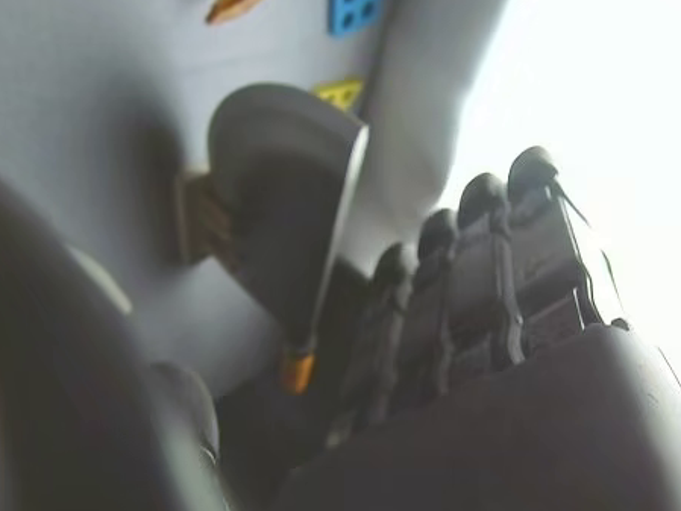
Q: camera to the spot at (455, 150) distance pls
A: 45.4 centimetres.
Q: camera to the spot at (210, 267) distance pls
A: 50.2 centimetres.
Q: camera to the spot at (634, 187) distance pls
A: 39.4 centimetres.
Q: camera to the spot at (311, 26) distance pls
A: 36.5 centimetres.
